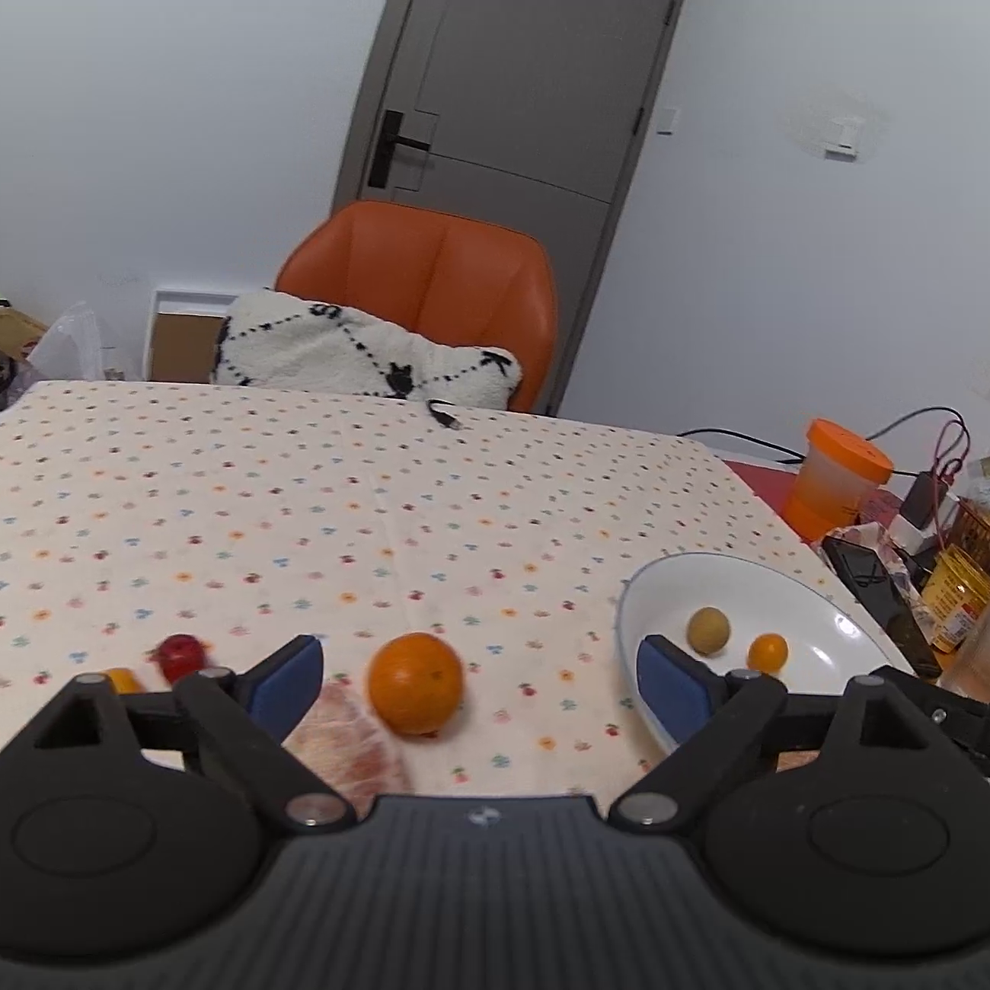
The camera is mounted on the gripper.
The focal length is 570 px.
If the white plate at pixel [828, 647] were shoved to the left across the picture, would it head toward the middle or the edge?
the middle
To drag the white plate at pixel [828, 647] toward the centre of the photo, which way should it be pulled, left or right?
left
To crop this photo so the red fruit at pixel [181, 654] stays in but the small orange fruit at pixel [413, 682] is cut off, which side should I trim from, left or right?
right
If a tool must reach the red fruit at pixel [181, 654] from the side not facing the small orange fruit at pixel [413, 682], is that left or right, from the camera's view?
left
